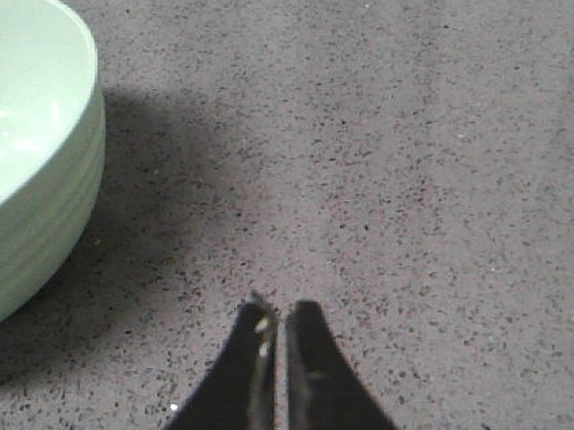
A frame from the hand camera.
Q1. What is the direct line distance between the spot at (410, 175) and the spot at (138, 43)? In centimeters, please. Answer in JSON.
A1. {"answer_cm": 21.9}

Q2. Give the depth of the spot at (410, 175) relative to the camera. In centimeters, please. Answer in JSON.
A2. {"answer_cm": 33.5}

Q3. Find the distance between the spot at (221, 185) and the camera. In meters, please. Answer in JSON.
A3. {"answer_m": 0.344}

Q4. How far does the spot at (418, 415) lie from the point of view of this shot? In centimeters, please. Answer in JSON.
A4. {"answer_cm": 25.3}

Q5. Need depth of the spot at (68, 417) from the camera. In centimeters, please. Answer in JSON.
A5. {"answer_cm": 26.5}

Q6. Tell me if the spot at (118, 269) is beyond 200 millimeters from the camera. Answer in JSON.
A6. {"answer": true}

